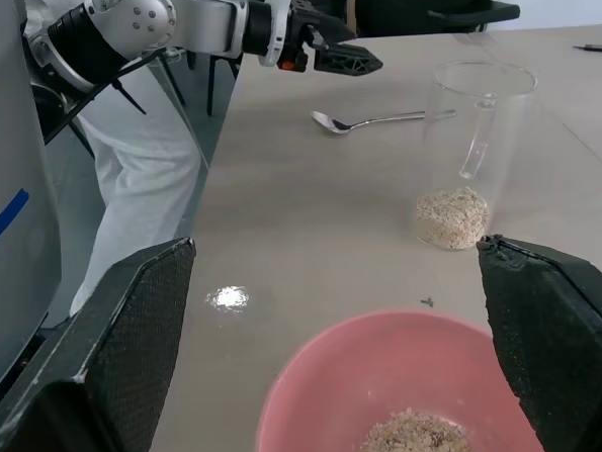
Query: Need depth of the point at 479,130 from the camera. Measure in metres. A rough figure will do.
Result: 0.25
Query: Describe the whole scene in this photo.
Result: A pale tabletop holds a pink bowl and a clear glass container, each with some light brown grainy material inside, along with a metal spoon. Two dark gripper fingers frame the view, and another robot arm with a black gripper reaches in at the top left. Someone in white trousers is partly visible on the left, beyond the table.
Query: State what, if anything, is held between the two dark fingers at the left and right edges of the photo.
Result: The fingers are wide open and don't appear to be holding anything.
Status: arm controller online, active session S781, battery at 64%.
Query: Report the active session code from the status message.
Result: The active session code is S781.
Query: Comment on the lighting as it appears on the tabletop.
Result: The table is evenly lit overall, with a bright glare spot reflecting off its surface on the left.
